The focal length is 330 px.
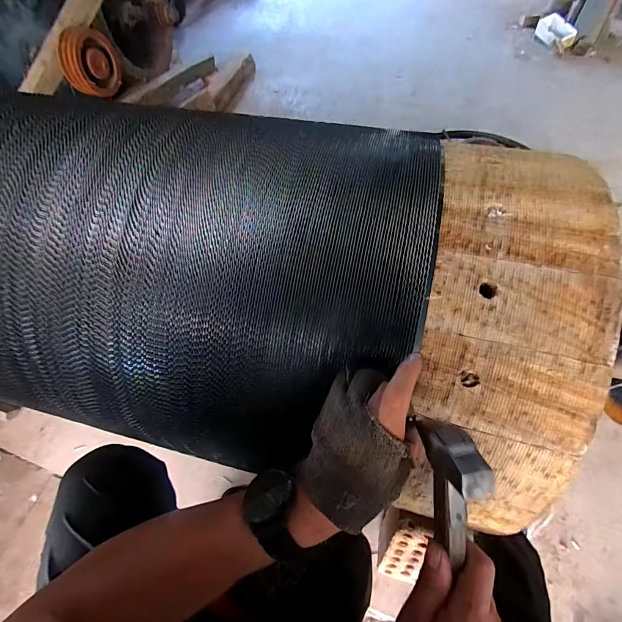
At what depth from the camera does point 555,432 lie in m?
0.314

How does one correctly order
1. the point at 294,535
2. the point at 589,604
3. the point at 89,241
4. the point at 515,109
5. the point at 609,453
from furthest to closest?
the point at 515,109 > the point at 609,453 > the point at 589,604 > the point at 89,241 > the point at 294,535

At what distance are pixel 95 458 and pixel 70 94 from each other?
1.520 m

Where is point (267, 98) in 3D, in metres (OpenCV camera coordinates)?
(-0.247, -1.209, 1.893)

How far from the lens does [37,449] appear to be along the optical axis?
0.898 meters

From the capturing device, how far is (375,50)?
7.181 feet

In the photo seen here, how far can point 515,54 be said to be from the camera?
2102 millimetres

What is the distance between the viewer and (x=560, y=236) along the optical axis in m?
0.326

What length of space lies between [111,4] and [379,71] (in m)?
1.450

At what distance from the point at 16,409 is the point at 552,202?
4.190 feet

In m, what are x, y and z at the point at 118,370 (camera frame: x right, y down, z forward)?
(-0.233, 0.072, 0.401)

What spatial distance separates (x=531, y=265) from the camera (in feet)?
1.049

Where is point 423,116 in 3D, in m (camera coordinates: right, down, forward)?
(0.605, -1.050, 1.790)

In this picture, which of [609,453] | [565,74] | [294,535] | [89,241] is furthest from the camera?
[565,74]

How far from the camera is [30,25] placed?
4.238ft

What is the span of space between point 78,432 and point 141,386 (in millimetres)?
719

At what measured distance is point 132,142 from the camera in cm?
41.7

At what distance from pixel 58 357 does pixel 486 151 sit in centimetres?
59.5

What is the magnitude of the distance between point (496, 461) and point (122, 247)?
0.459 metres

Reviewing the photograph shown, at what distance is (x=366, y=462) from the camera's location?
25.3 cm

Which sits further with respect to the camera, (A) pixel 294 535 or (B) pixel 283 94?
(B) pixel 283 94

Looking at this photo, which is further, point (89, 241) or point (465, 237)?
point (89, 241)

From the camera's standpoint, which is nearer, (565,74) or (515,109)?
(515,109)
